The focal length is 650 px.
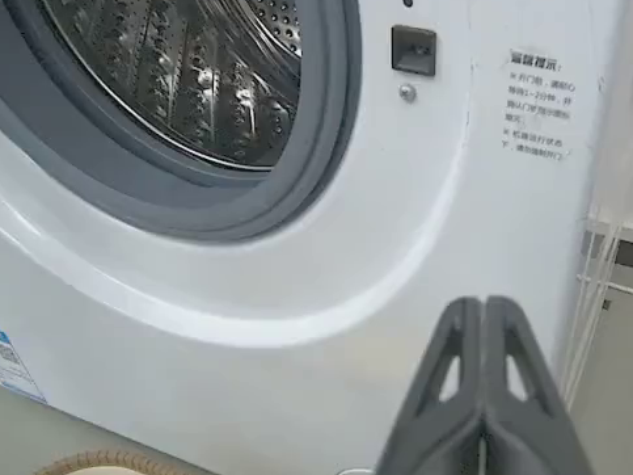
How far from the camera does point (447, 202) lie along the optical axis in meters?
0.330

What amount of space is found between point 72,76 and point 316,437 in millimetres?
351

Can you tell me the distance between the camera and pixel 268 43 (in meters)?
0.651

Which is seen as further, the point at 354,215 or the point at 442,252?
the point at 354,215

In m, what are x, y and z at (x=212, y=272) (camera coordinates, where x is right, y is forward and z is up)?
(-0.074, 0.506, -0.026)

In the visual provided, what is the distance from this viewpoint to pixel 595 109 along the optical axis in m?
0.261

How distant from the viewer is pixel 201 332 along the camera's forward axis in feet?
1.737

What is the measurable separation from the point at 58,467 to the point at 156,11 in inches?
15.47

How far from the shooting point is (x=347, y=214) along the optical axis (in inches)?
15.78

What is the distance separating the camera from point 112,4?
0.603m

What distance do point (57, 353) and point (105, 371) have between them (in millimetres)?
59

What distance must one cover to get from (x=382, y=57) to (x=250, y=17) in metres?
0.352

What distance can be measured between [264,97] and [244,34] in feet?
0.221

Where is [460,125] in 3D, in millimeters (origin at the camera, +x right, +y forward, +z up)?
(72, 318, 57)

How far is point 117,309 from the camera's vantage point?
0.567 meters

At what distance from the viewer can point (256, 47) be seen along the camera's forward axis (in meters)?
0.655

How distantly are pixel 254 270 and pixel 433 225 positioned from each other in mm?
171

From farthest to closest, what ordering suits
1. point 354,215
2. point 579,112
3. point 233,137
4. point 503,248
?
point 233,137 → point 354,215 → point 503,248 → point 579,112

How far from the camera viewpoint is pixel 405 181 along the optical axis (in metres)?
0.361

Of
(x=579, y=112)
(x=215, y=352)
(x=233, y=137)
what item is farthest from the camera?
(x=233, y=137)

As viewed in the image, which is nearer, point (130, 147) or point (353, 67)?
point (353, 67)

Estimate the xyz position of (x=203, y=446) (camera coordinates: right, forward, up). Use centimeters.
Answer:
(-10.5, 63.8, -20.0)

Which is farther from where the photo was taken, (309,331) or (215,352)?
(215,352)
